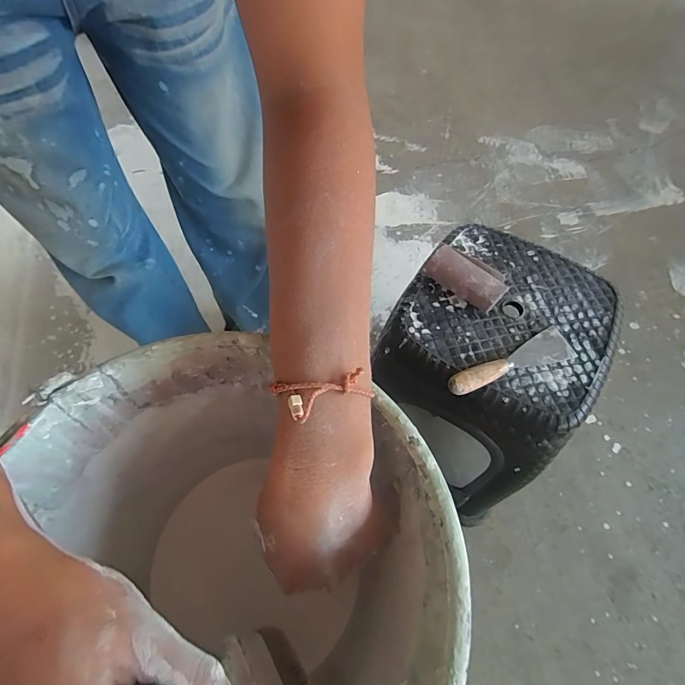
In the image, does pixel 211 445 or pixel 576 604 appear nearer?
pixel 211 445

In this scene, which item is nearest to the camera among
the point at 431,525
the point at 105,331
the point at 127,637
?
the point at 127,637

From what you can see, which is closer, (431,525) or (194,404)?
(431,525)

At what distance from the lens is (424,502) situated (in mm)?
225

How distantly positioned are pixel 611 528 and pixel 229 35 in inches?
42.65

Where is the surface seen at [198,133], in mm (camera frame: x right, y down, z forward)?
(-191, -278, 519)

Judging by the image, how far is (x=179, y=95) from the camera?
475 mm

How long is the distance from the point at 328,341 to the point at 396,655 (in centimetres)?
19.1

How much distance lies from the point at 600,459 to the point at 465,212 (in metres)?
0.762

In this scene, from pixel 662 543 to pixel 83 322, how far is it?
1.387 m

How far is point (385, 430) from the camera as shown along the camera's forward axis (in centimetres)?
24.9

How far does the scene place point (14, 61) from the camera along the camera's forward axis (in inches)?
14.78

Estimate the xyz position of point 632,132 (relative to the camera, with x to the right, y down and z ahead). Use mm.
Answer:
(1039, -753, 1398)

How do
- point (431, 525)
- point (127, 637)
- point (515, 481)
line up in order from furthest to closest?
point (515, 481) > point (431, 525) > point (127, 637)

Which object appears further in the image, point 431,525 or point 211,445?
point 211,445

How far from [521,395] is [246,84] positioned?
553mm

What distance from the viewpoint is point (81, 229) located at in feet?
1.653

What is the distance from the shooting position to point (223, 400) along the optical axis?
0.315 m

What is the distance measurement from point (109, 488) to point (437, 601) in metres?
0.256

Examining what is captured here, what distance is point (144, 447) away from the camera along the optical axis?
12.23 inches

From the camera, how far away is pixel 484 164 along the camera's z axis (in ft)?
4.325

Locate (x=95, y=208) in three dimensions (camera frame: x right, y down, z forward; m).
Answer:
(-0.318, -0.172, 0.501)

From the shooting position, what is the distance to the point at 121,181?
1.758 feet
